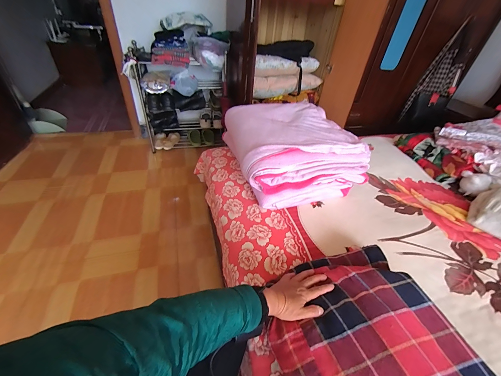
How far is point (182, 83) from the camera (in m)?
1.542
